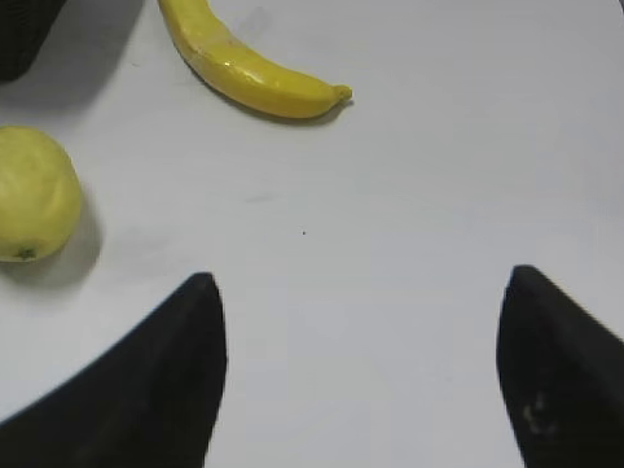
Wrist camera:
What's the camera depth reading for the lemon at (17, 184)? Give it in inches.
I'd say 13 in.
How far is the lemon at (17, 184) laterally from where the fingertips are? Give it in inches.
About 7 in left.
